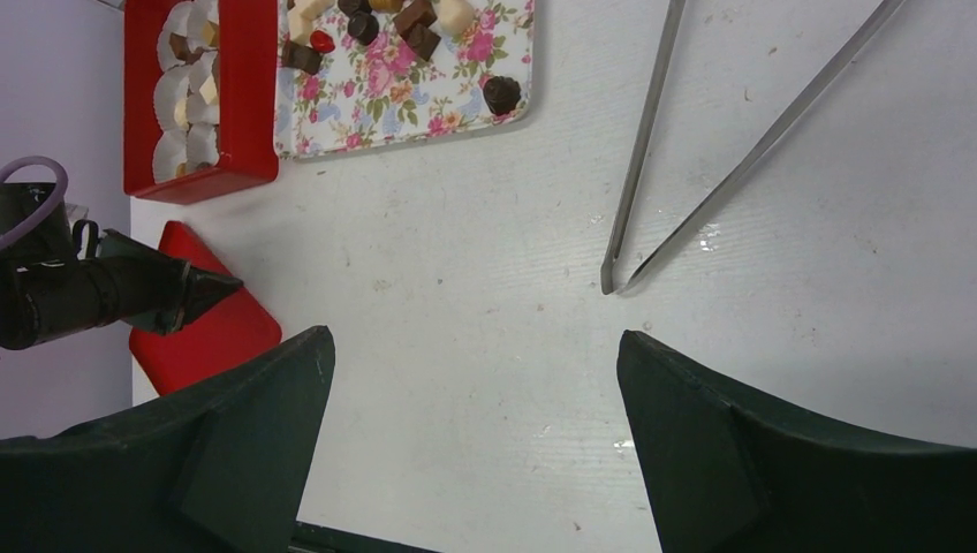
> Sliding the red box at pixel (245, 167) straight sideways out of the frame, which way is the longer trip, left or right? Return JSON.
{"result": "right"}
> Suppose the lens faces south horizontally: is the red box at pixel (245, 167) more to the west or east of the image centre? Return JSON.
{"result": "east"}
